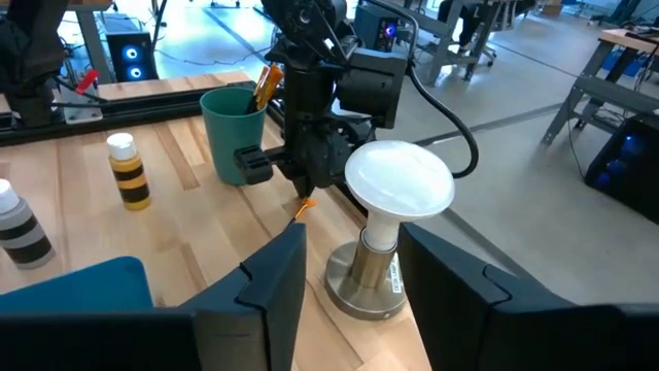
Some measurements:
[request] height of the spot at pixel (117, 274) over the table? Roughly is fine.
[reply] 54 mm.
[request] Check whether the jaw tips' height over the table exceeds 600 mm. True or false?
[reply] False.
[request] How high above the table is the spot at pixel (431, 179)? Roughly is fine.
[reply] 170 mm.
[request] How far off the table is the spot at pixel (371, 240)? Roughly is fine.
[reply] 87 mm.
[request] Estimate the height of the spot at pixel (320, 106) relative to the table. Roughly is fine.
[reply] 160 mm.
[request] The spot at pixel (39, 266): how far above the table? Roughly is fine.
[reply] 0 mm.
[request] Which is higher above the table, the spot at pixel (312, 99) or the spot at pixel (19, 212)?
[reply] The spot at pixel (312, 99).
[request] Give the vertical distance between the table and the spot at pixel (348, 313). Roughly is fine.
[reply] 0 mm.
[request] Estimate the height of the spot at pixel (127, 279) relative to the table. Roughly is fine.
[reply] 46 mm.
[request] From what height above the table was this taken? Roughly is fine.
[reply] 330 mm.
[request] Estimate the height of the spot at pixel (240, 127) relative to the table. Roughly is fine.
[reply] 101 mm.
